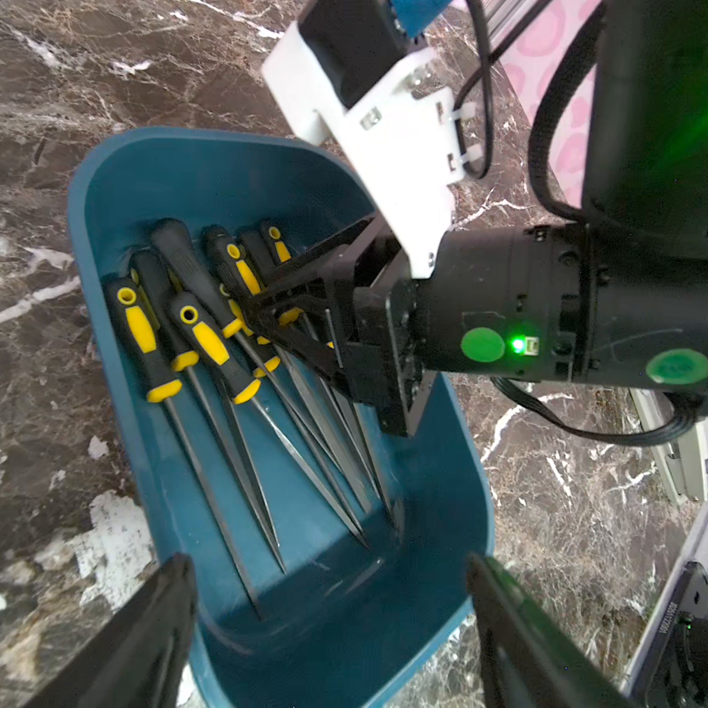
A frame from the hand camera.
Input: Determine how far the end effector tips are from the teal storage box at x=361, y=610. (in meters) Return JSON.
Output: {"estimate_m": 0.128}
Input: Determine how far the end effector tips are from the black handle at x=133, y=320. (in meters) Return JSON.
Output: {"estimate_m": 0.155}
